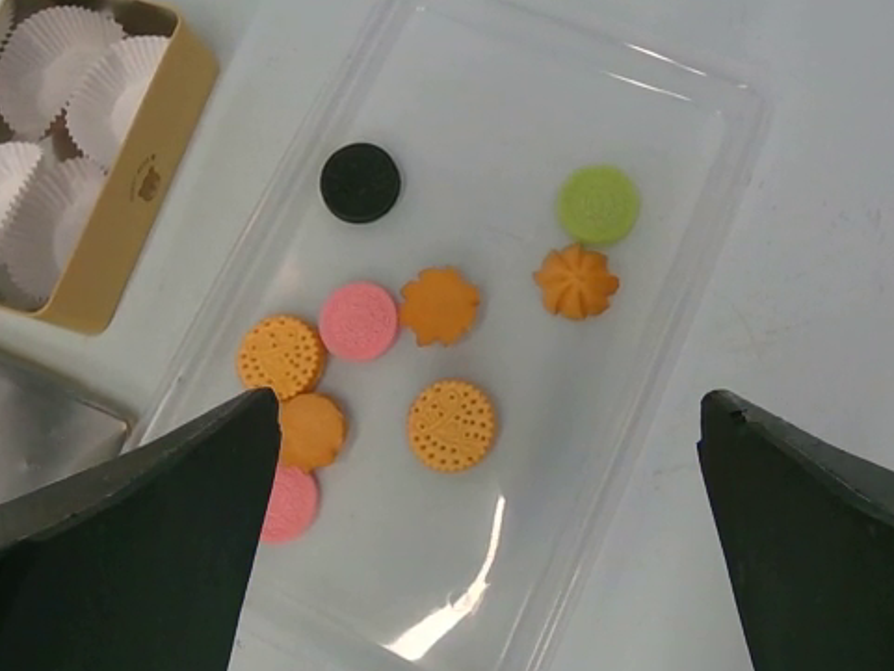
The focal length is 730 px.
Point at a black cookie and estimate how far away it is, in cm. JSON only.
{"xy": [361, 177], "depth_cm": 41.5}
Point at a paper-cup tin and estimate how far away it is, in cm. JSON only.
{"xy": [47, 56], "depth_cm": 44.1}
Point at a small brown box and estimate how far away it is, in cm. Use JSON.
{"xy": [88, 290], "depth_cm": 39.3}
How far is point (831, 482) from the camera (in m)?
0.094
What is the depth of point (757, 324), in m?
0.386
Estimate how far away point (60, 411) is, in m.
0.409
